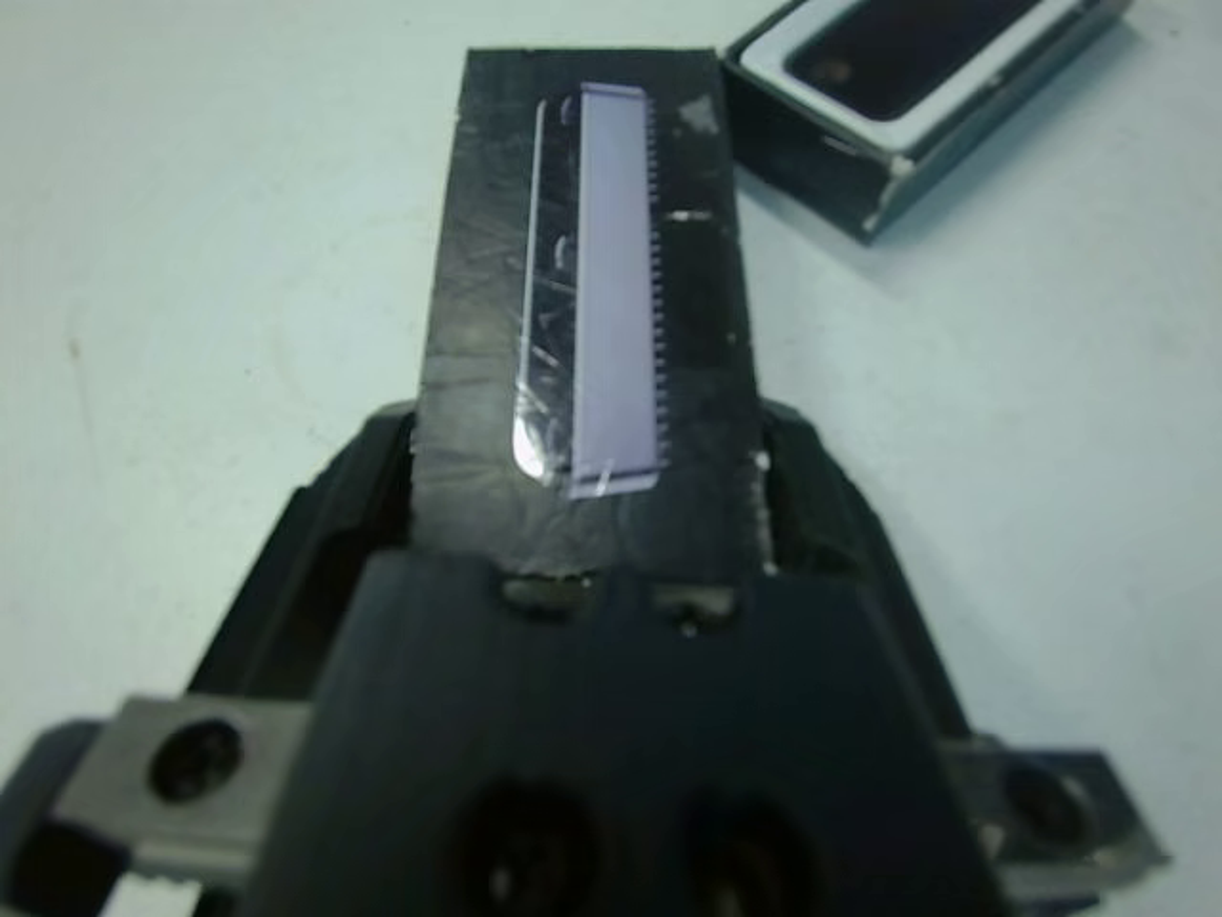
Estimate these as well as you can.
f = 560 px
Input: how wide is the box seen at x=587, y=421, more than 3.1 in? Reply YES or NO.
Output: NO
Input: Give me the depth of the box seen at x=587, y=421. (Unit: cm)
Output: The distance between the lens and the box seen at x=587, y=421 is 9.0 cm.
